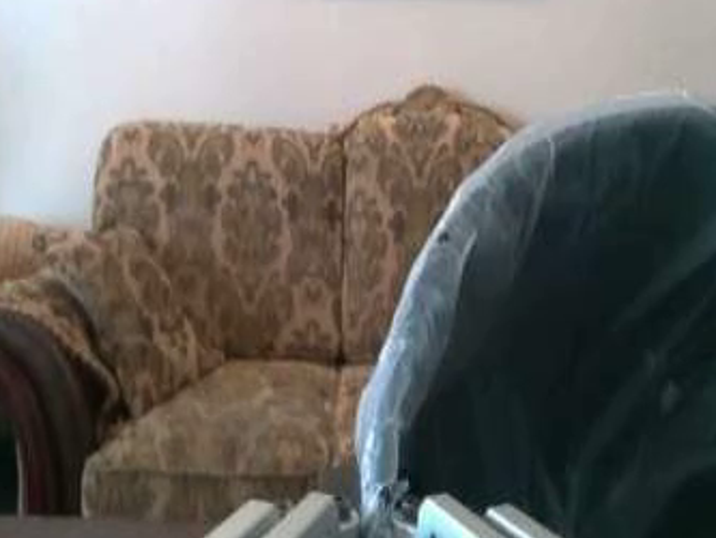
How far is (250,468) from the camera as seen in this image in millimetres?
1489

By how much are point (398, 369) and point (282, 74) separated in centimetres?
223.2

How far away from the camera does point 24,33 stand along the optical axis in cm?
233.4

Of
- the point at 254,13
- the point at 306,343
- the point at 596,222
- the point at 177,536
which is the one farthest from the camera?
the point at 254,13

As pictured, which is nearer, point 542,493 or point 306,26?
point 542,493

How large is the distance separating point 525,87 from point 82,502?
1.669m

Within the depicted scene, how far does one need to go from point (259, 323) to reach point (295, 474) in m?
0.626

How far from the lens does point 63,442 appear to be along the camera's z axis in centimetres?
153.0

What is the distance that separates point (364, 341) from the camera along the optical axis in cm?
202.6

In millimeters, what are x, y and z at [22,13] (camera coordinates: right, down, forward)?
(-1151, -655, 2328)

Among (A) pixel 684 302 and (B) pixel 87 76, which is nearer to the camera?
(A) pixel 684 302

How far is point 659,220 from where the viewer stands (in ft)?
0.804

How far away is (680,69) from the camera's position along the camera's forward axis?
2326mm

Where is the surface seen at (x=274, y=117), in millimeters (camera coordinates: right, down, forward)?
(-291, -391, 2368)

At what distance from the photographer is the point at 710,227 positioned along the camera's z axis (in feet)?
0.805

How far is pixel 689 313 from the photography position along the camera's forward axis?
25.3 centimetres

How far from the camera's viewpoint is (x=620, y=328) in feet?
0.837

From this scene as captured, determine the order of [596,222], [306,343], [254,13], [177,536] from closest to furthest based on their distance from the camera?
1. [596,222]
2. [177,536]
3. [306,343]
4. [254,13]

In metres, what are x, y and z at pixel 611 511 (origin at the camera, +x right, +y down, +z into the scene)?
(0.095, 0.068, 0.268)

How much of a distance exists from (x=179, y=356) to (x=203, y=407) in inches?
7.38

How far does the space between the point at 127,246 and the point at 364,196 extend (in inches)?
27.34

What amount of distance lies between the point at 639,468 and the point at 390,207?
6.023 feet
